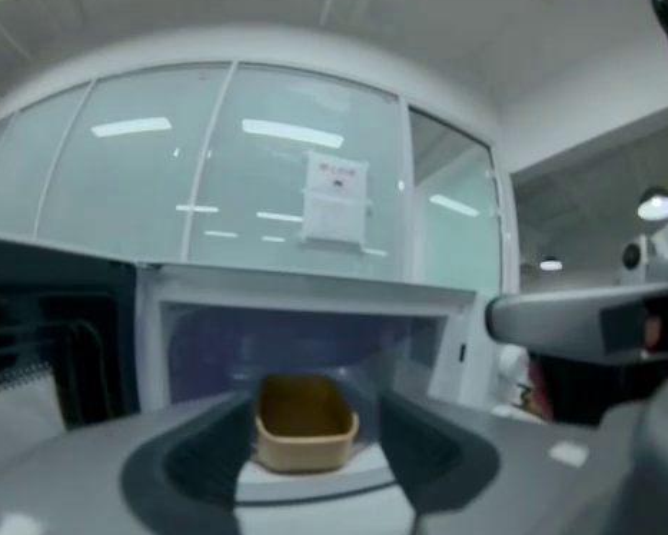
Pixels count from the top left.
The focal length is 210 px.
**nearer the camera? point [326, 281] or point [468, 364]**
Point [326, 281].

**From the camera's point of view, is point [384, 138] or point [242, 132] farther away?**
Point [384, 138].

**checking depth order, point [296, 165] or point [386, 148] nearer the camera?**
Point [296, 165].

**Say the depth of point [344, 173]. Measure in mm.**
Approximately 1060 mm.

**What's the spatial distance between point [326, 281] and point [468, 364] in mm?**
Approximately 193 mm.

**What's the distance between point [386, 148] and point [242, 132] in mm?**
Approximately 784 mm.

